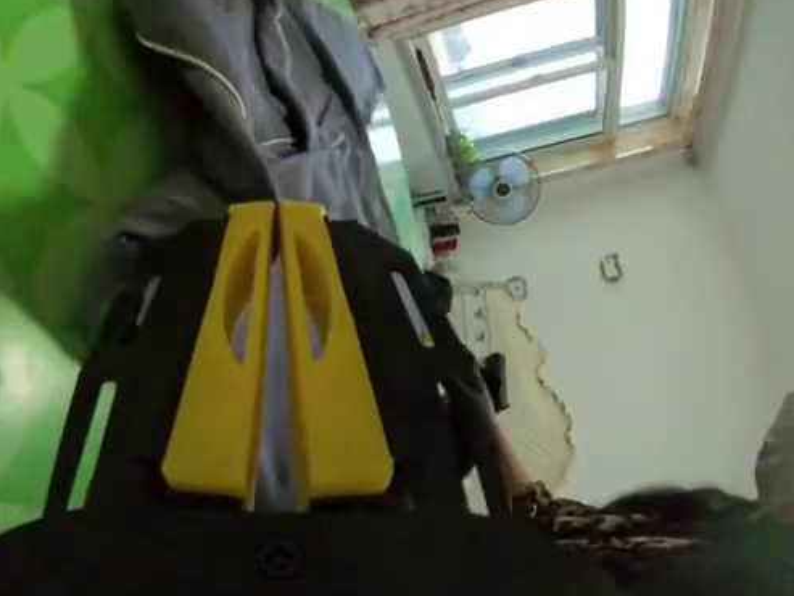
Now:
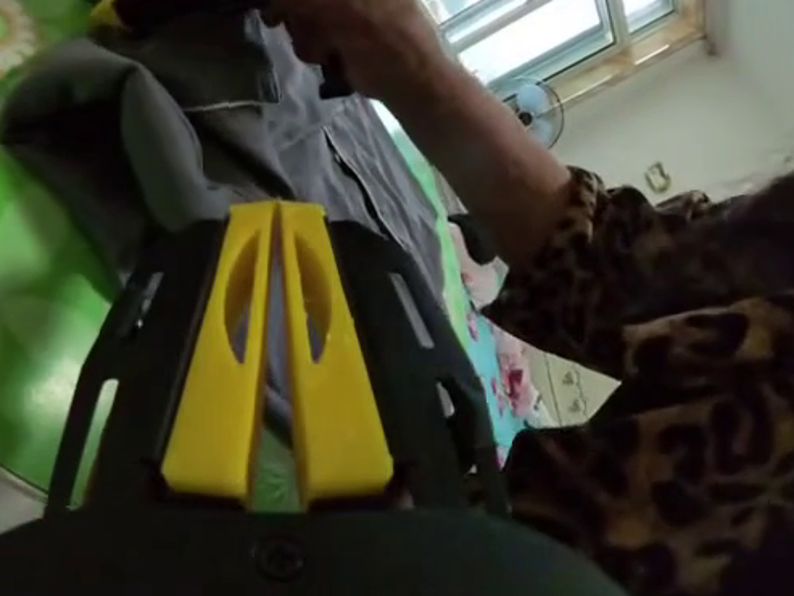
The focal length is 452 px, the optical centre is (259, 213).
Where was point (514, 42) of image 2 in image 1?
[509, 110]
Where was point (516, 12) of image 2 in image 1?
[519, 83]
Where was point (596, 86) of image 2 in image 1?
[575, 167]
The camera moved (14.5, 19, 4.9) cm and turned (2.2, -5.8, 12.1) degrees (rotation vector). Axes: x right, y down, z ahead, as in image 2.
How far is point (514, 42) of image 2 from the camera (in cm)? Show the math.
Same point in image 1: (509, 110)
Lens distortion: too large to triangulate
Depth by eye ≈ 314.5 cm
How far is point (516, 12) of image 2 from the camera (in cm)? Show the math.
Same point in image 1: (519, 83)
Lens distortion: too large to triangulate
Depth by eye ≈ 287.8 cm
